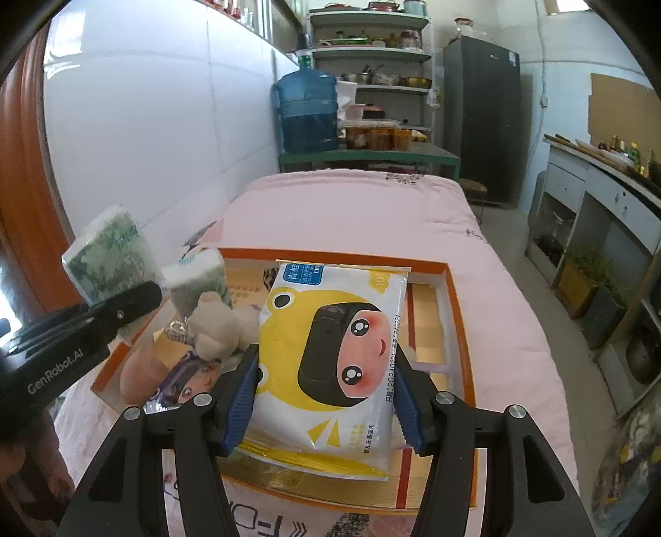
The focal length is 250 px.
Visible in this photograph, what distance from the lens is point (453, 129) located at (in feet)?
5.371

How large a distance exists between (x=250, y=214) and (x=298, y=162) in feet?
2.235

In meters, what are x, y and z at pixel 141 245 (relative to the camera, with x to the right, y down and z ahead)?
(-0.109, -0.022, 0.121)

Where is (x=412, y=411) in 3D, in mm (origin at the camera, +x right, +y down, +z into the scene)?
(29, 43, 74)

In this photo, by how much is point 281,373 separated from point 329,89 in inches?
45.23

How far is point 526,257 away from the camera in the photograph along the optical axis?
1.225 meters

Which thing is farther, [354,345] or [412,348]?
[412,348]

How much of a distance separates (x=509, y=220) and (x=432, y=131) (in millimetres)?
972

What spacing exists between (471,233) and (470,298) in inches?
6.76

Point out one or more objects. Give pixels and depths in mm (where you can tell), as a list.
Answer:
- beige plush toy (220,326): 161 mm
- small tissue pack (198,279): 178 mm
- blue water jug (306,111)
- purple cartoon pack (188,380): 152 mm
- orange-rimmed box (457,313): 199 mm
- pink bed (351,211): 438 mm

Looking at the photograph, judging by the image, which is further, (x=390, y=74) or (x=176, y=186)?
(x=390, y=74)

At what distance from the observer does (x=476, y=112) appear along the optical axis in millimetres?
1396

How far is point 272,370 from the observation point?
106 mm

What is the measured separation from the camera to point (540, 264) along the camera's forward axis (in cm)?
109.5

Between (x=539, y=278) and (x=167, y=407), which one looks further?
(x=539, y=278)

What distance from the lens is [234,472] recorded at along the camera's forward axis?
0.129 meters

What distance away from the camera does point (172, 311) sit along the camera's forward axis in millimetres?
252

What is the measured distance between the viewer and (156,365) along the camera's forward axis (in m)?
0.174
